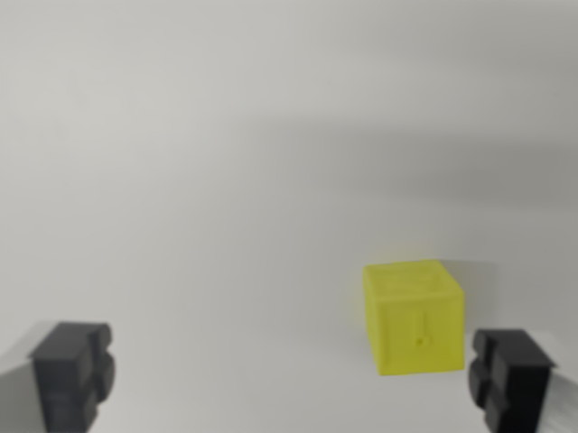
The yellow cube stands 2 inches high.
